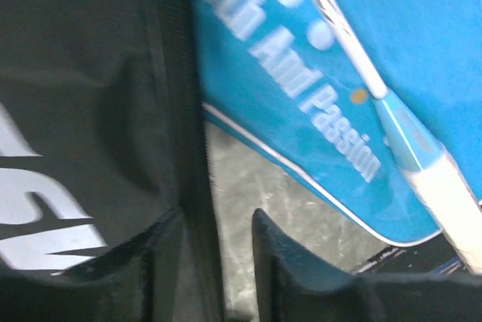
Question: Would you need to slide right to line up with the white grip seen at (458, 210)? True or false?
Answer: True

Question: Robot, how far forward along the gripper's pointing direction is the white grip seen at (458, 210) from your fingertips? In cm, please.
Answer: In the pointing direction, the distance still to close between the jaws and the white grip seen at (458, 210) is 2.2 cm.

